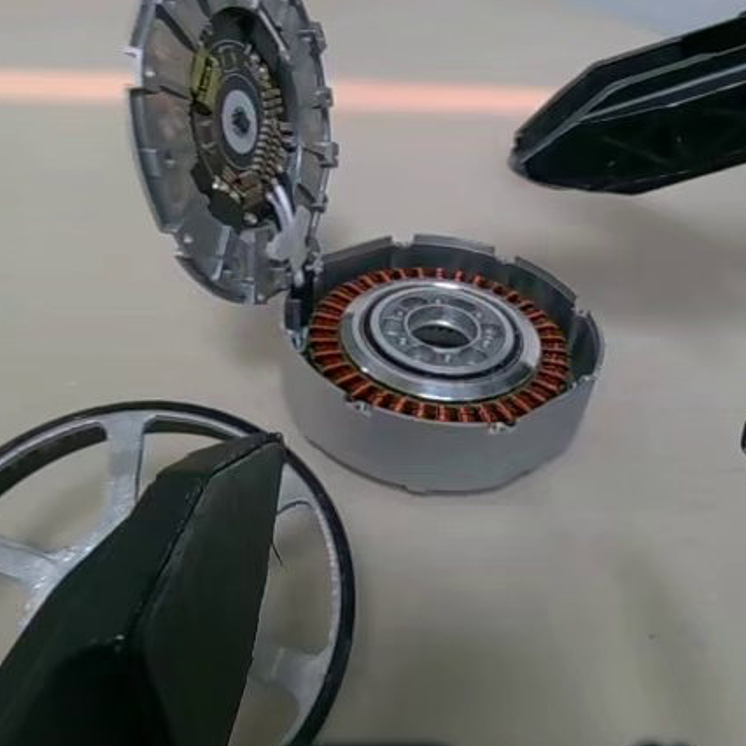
Q1. Suppose the picture is drawn on a screen starting at its bottom row. Which shows up first, the motor housing or the lid?
A1. the motor housing

Q2. Between the motor housing and the lid, which would max() with key set to pixel x return, the motor housing or the lid?
A2. the motor housing

Q3. If this image were displayed normally, would the lid show up on the right or left half?
A3. left

Q4. In pixel coordinates with the origin at the top-left and y increasing downward, which has the smaller y value: the lid or the motor housing?
A4. the lid

